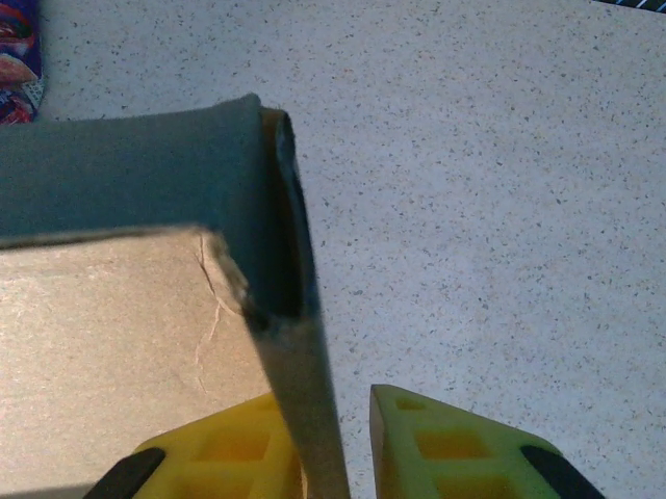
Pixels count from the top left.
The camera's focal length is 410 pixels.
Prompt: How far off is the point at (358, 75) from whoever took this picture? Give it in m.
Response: 0.336 metres.

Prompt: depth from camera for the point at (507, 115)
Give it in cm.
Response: 33.9 centimetres.

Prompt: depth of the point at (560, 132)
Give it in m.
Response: 0.340 metres.

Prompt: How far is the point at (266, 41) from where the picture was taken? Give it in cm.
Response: 33.4 centimetres.

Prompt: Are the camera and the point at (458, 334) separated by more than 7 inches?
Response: Yes.

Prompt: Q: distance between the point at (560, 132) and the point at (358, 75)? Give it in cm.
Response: 17.6 centimetres.

